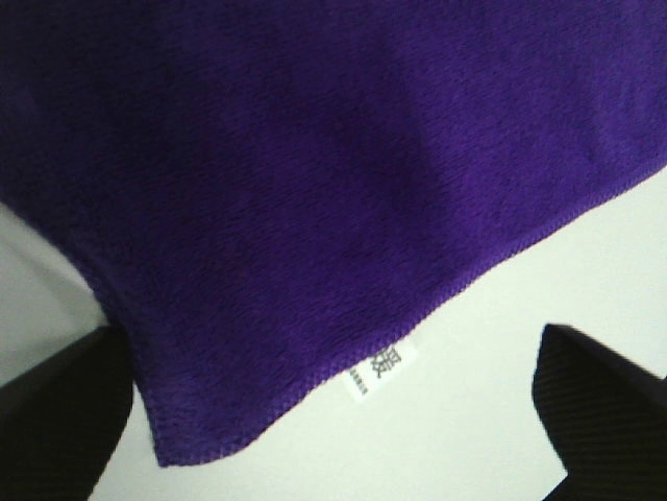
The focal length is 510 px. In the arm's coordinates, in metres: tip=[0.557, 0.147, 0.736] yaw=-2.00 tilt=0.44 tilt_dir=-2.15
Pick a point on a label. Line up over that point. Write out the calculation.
Label: at (380, 367)
Spot straight below the gripper: (308, 331)
Offset right in the picture ≈ 0.025 m
Offset up in the picture ≈ -0.023 m
Picture right, in the arm's axes = (cos(yaw), sin(yaw)) = (cos(-2.00), sin(-2.00)) = (-0.416, -0.909)
Picture up, in the arm's axes = (-sin(yaw), cos(yaw)) = (0.909, -0.416)
Move = offset right × picture right + offset up × picture up = 0.025 × (-0.416, -0.909) + (-0.023) × (0.909, -0.416) = (-0.031, -0.013) m
Target = tip + move = (0.557, 0.147) + (-0.031, -0.013) = (0.526, 0.134) m
Distance to move = √((-0.031)² + (-0.013)²) = 0.034 m
Lined up before moving (within 0.02 m)? 0.034 ≥ 0.02, so no
